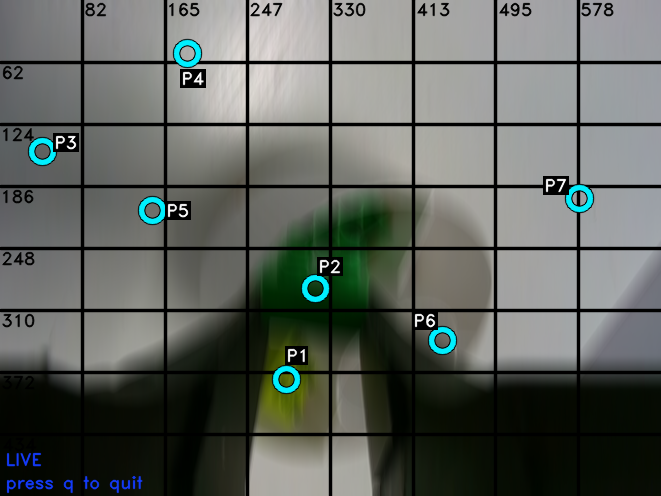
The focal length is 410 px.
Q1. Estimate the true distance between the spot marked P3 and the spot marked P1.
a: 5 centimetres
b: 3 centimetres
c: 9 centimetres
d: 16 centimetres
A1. d

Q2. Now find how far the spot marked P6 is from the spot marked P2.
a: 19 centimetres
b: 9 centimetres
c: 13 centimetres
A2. b

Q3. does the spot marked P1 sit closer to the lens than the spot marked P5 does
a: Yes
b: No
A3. a

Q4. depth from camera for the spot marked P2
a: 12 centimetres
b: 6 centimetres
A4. a

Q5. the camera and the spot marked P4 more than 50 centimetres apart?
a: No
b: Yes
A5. a

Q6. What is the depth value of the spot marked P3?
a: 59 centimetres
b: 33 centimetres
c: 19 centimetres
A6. c

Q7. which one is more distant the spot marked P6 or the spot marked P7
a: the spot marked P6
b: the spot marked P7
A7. b

